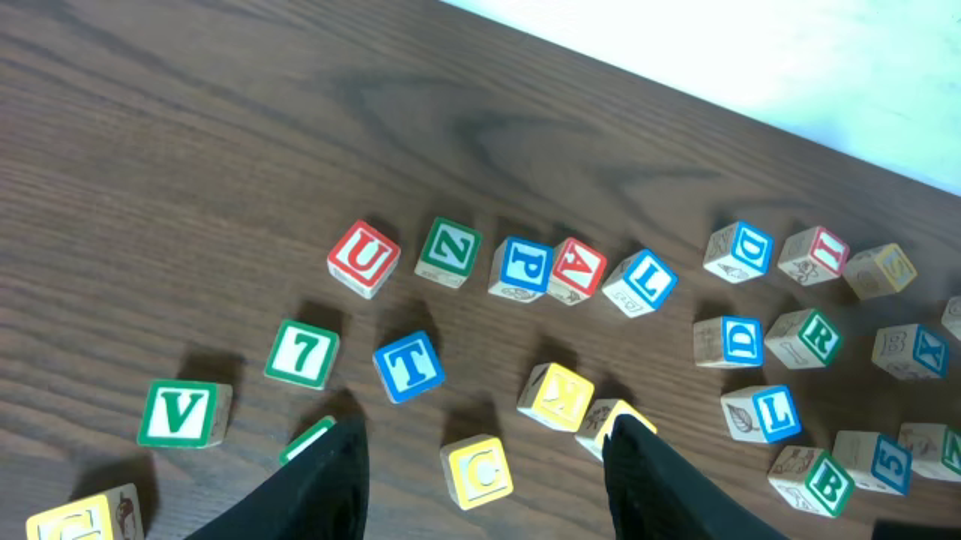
the way the green-lettered block at x=188, y=405 has to move sideways to be horizontally centred in the shot: right.
To reach the small wooden cube at x=472, y=458, the green-lettered block at x=188, y=405 would have to move horizontally in the image, toward the right.
The yellow-faced cube at x=559, y=390, as compared with the green-lettered block at x=188, y=405, is found further to the right in the image.
